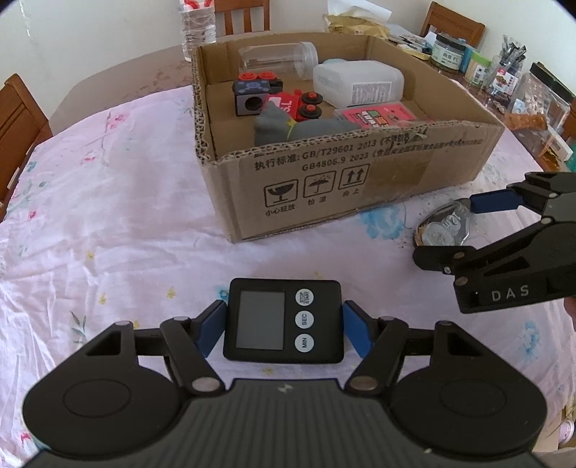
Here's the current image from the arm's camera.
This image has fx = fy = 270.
viewer distance to the surface at (484,368) ... 5 centimeters
viewer distance to the surface at (171,280) ... 17 centimeters
viewer distance to the surface at (272,285) ... 15 centimeters
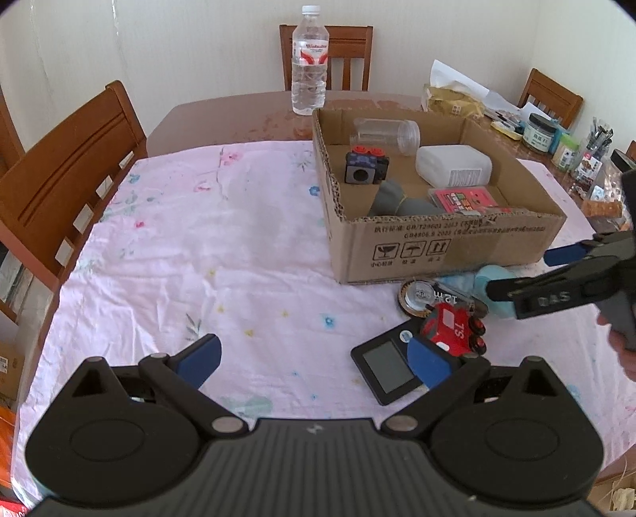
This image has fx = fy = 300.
viewer distance to the surface at (80,137) ... 36 centimeters
viewer distance to the surface at (527,173) ... 28 centimeters
viewer distance to the surface at (361,401) ... 20 centimeters
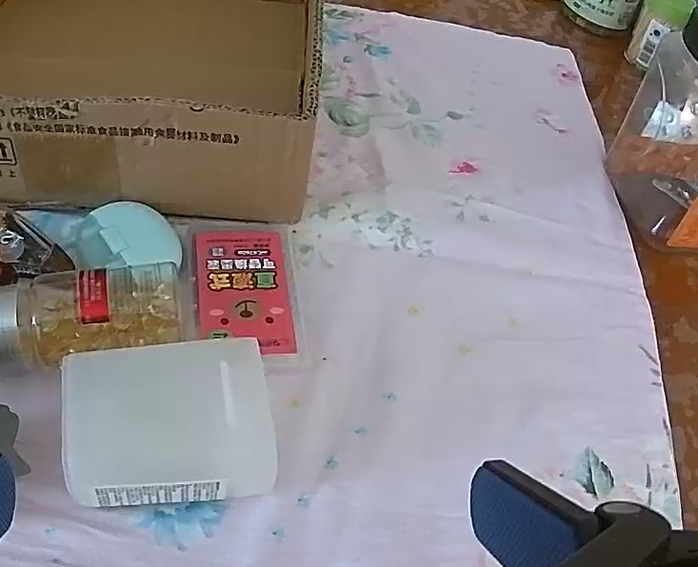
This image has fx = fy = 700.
viewer distance to the surface at (675,60) ... 39 centimeters
viewer distance to the surface at (141,532) ... 27 centimeters
viewer distance to the surface at (6,87) ... 40 centimeters
